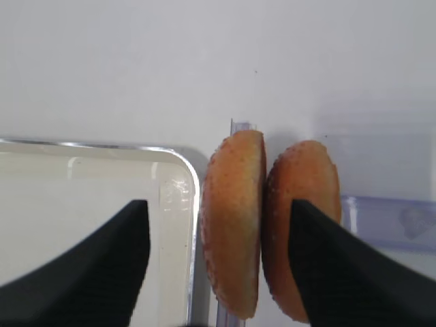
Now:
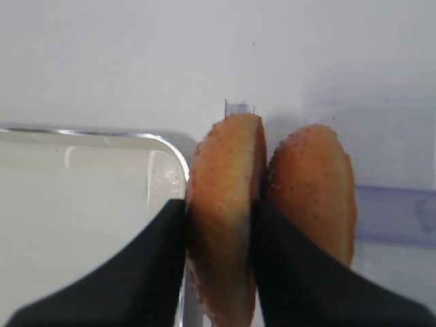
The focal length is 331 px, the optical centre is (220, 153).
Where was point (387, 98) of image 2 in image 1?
[374, 118]
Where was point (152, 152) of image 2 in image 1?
[162, 164]
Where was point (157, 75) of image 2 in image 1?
[170, 97]
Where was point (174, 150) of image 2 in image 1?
[186, 162]
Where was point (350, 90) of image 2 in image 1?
[341, 111]
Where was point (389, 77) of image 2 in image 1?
[375, 100]
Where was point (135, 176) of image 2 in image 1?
[149, 186]
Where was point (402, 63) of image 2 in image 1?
[386, 88]
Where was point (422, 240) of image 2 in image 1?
[406, 246]
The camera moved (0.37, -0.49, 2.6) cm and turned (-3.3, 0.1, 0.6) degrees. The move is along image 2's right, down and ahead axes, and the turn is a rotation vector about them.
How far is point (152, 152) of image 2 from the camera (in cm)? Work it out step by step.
Same point in image 1: (162, 164)
Lens distortion: small
With the camera's turn undone = (162, 164) rotated by (3.3, -0.1, -0.6) degrees = (161, 146)
Parallax in x = 161 - 152 = 9 px, too small to triangulate
Estimated depth ≈ 23.0 cm
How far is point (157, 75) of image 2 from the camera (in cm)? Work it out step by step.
Same point in image 1: (170, 97)
Lens distortion: small
With the camera's turn undone = (170, 97) rotated by (3.3, -0.1, -0.6) degrees = (168, 78)
Parallax in x = 168 - 157 = 11 px
Pixels from centre = 168 - 220 = -52 px
Depth = (focal length * move right - pixels from centre * move ahead) / parallax = (331 * 0.37 - (-52) * 2.6) / 11 = (122.47 - (-135.2)) / 11 = 257.67 / 11 = 23.4 cm
